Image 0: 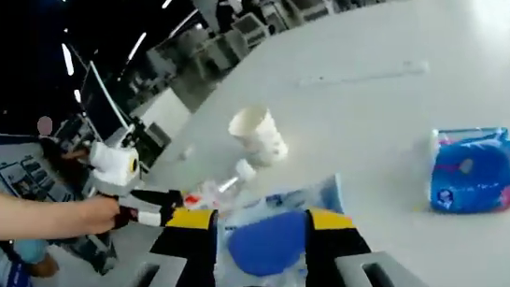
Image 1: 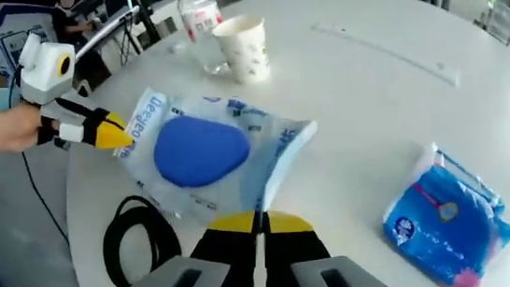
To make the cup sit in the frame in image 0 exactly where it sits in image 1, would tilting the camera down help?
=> Yes.
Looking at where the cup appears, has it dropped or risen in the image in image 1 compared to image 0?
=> Risen.
